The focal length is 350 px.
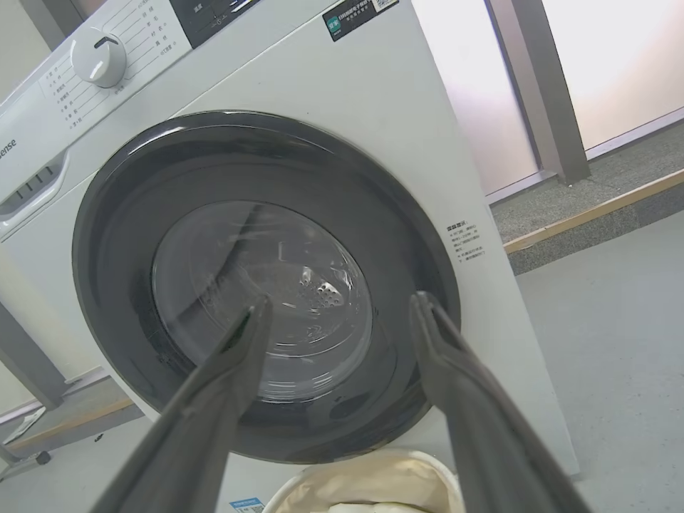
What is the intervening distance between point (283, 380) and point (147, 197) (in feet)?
1.03

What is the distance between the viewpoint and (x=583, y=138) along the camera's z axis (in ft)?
3.93

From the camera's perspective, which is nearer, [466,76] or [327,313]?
[327,313]

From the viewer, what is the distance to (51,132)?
42.0 cm

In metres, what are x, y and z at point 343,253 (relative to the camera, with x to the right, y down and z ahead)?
(0.002, -0.004, 0.415)

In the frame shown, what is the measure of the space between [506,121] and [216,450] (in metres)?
1.39

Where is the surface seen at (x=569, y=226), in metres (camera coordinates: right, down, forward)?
(0.649, -0.087, 0.991)

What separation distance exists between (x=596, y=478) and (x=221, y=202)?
2.197ft

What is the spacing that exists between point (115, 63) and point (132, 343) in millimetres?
352

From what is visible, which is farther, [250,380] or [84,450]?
[84,450]

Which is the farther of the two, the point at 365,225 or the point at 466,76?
the point at 466,76

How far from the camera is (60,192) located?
45.1 cm

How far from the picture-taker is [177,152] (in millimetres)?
360

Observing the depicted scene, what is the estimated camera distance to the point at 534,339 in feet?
1.38

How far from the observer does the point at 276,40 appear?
1.105ft

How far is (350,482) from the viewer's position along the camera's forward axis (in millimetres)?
524

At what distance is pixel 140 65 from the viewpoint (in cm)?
36.9
